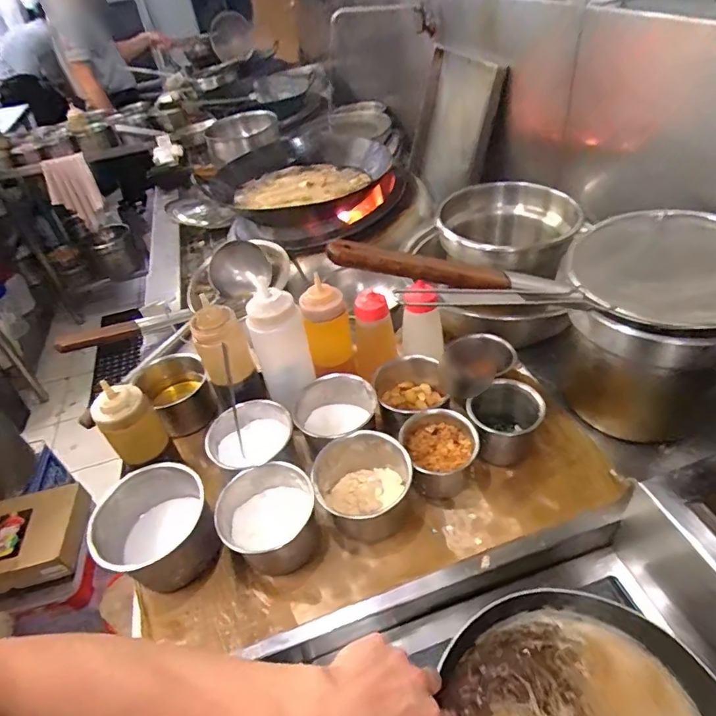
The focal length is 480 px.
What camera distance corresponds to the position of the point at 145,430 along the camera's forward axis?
76.1 centimetres

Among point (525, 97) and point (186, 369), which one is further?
point (525, 97)

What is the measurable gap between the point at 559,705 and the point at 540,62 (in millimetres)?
991

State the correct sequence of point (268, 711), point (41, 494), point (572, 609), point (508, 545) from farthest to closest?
point (41, 494) → point (508, 545) → point (572, 609) → point (268, 711)

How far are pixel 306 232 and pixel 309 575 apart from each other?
0.767 meters

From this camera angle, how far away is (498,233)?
94.7 centimetres

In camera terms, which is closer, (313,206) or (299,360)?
(299,360)

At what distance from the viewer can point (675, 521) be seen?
535 mm

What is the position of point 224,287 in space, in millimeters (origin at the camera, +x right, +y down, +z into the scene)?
(-308, -163, 1107)

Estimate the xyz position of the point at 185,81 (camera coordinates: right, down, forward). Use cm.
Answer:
(-79.1, -127.2, 221.3)

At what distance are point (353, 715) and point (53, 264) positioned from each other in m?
2.500

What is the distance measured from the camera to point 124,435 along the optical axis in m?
0.740

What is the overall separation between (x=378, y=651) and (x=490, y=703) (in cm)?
20.9

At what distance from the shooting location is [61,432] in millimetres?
1776

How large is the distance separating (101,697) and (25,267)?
248.4 cm

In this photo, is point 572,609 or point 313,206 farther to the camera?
point 313,206

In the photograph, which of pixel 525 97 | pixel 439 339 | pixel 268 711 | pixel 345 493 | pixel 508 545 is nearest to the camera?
pixel 268 711

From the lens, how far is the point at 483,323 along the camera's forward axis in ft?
2.565

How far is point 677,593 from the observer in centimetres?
59.6

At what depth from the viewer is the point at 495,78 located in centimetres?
102.5

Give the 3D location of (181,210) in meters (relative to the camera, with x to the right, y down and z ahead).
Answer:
(-0.521, -0.435, 1.424)

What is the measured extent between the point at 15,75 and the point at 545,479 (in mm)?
2799

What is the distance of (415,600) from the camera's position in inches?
22.71
